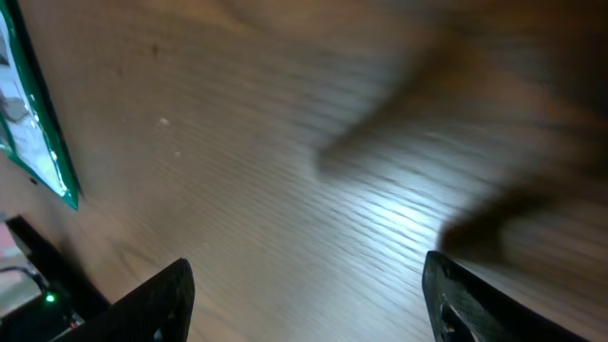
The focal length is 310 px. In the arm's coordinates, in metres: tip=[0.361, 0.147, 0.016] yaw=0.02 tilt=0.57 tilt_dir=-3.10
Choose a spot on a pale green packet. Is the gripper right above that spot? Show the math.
Pale green packet: pixel (30, 142)
Spot straight below the gripper: (344, 232)
Error right in the image ≈ -0.273 m
Error up in the image ≈ -0.014 m (as if seen from straight overhead; perspective puts the point's pixel above the landing spot)
Image right, in the arm's axes = (cos(yaw), sin(yaw)) = (cos(0.02), sin(0.02)) = (1.000, 0.020)
Image up, in the arm's axes = (-sin(yaw), cos(yaw)) = (-0.020, 1.000)
Move = error right × image right + error up × image up = -0.273 × (1.000, 0.020) + (-0.014) × (-0.020, 1.000) = (-0.273, -0.019) m
Goal = tip + move = (0.361, 0.147) + (-0.273, -0.019) = (0.088, 0.128) m
Distance to move = √((-0.273)² + (-0.019)²) = 0.274 m
Lined up (within 0.02 m)? 0.274 ≥ 0.02, so no
